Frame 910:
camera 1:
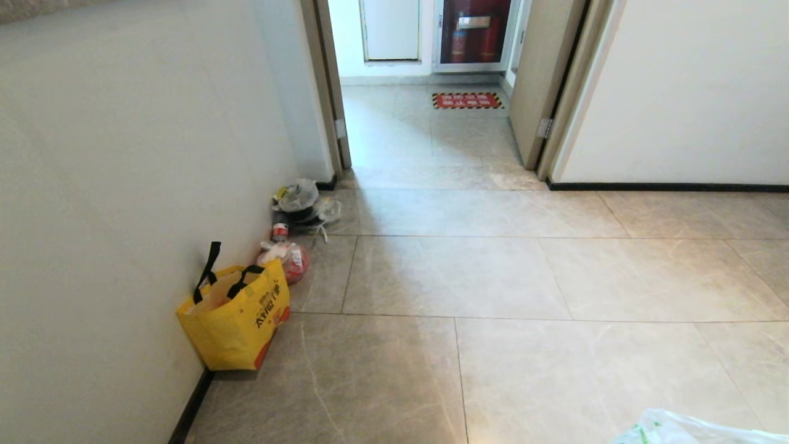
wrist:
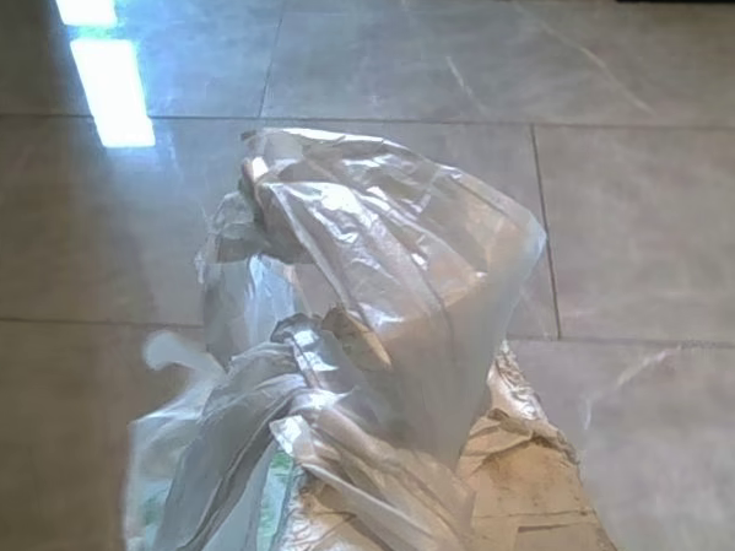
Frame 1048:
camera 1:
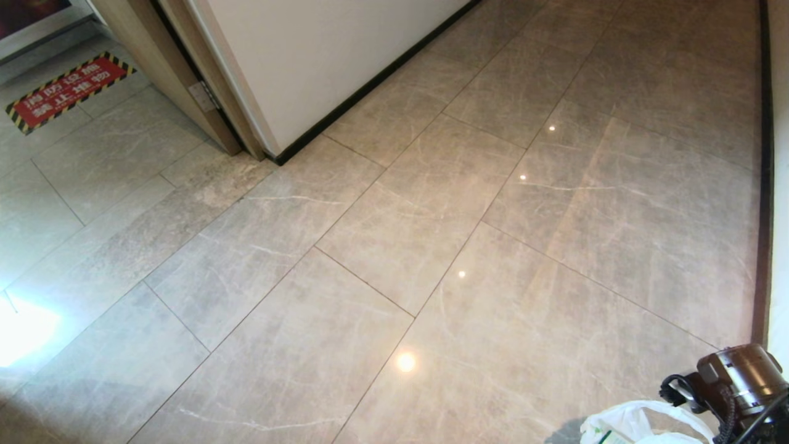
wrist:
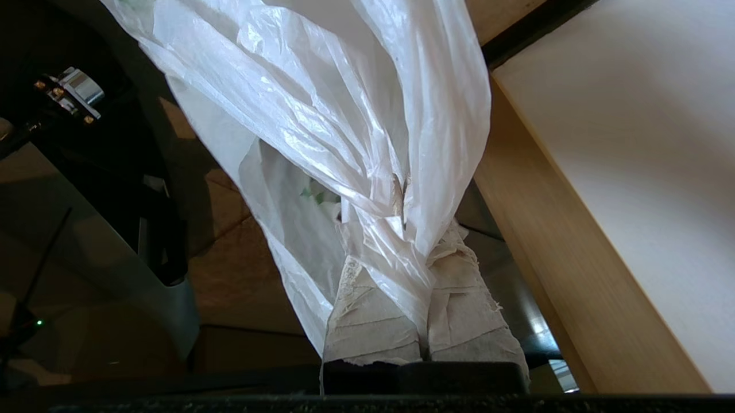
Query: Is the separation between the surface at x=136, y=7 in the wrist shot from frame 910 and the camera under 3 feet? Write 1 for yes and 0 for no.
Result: 0
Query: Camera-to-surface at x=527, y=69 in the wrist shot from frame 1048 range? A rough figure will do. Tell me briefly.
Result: Around 2 feet.
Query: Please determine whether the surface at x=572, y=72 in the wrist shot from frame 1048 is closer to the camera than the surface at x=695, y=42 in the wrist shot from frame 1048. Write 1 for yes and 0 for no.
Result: 0
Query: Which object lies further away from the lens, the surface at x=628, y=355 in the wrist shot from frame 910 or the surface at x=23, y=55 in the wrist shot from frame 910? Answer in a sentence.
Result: The surface at x=23, y=55 in the wrist shot from frame 910 lies farther out.
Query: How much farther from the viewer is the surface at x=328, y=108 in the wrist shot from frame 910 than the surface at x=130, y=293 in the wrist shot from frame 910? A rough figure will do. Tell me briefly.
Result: Close to 1 foot.
